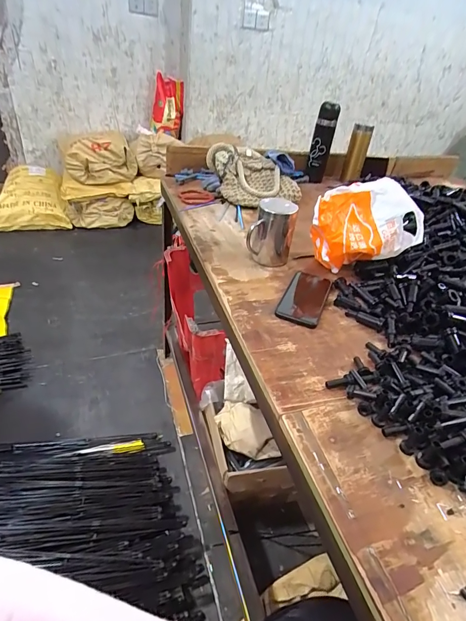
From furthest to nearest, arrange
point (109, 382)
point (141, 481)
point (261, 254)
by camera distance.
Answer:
point (109, 382) > point (141, 481) > point (261, 254)

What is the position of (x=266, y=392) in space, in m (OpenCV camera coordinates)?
(0.046, 0.112, 0.499)

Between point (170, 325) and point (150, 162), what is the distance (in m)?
1.193

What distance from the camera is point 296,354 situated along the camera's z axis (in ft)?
1.833

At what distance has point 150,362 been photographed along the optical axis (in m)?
1.492

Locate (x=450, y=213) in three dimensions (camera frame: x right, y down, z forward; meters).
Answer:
(0.505, -0.225, 0.853)

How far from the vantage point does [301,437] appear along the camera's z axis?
444 mm

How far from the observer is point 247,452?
3.224 ft

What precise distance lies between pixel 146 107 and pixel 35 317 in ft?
5.626

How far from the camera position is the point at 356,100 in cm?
247.5

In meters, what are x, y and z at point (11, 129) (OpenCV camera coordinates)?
(-1.301, -1.063, 2.154)

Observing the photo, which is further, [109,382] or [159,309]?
[159,309]

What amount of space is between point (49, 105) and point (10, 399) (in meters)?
1.704

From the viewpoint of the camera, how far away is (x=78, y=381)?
1357mm

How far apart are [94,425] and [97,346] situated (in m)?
0.370

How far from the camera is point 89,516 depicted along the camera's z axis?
0.937 metres

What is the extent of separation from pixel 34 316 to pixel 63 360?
1.023 ft

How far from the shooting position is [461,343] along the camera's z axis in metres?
0.539

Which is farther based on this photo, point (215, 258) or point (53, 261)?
point (53, 261)

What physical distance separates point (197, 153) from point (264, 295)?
0.600 m

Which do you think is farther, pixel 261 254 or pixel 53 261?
pixel 53 261

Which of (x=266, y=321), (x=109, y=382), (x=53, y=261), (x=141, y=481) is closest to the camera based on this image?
(x=266, y=321)

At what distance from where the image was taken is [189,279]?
1237mm
